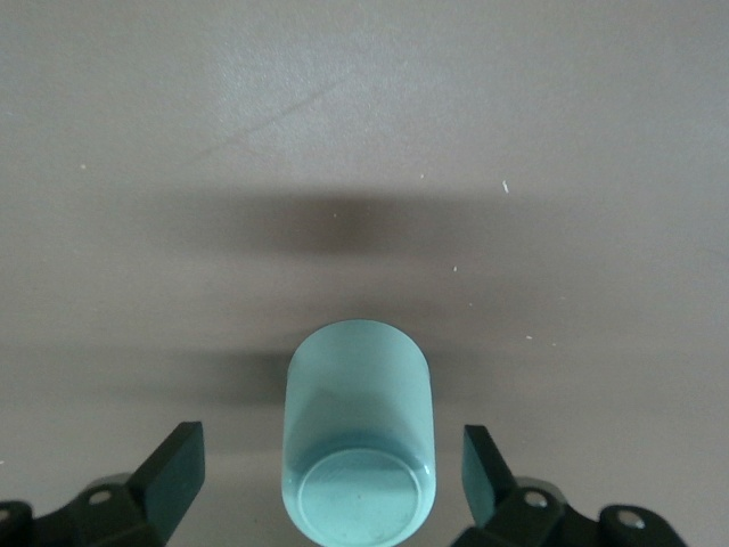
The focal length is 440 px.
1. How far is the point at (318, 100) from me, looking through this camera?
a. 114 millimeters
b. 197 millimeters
b
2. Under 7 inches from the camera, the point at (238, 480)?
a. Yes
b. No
b
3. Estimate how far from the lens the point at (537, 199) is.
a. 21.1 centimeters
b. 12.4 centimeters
a
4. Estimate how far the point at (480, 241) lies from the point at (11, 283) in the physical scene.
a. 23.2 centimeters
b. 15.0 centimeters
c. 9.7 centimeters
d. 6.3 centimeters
a
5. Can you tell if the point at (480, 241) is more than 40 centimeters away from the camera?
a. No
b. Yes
a
